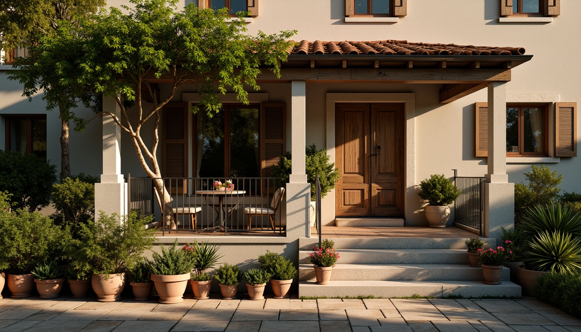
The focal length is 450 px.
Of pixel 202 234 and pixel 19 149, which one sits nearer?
pixel 202 234

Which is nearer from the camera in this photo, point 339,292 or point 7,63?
point 339,292

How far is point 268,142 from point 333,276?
3.38 m

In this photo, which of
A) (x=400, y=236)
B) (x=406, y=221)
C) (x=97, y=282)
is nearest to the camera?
(x=97, y=282)

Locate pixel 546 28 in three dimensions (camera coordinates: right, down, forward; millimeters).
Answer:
(5227, -2810, 9156)

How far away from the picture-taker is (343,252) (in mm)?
7004

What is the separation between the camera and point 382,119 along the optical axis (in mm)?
9273

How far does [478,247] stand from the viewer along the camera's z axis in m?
6.73

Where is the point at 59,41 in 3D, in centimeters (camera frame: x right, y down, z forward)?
(-321, -173, 623)

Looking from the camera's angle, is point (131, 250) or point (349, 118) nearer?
point (131, 250)

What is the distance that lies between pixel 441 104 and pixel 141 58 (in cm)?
589

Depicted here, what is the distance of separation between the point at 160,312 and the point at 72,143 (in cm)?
488

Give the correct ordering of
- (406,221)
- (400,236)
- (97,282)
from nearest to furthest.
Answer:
(97,282) < (400,236) < (406,221)

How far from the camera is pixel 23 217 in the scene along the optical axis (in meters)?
6.57

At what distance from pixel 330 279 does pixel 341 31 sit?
17.2 ft

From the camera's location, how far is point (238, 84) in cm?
681

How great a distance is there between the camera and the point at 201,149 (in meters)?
9.22

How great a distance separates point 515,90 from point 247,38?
5.65m

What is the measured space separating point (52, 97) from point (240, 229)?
11.2ft

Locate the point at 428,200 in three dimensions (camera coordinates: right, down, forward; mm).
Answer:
(2681, 667, 8711)

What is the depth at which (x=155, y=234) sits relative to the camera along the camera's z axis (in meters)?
7.21

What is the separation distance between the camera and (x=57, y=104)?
7148mm

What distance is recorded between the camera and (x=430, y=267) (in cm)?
671
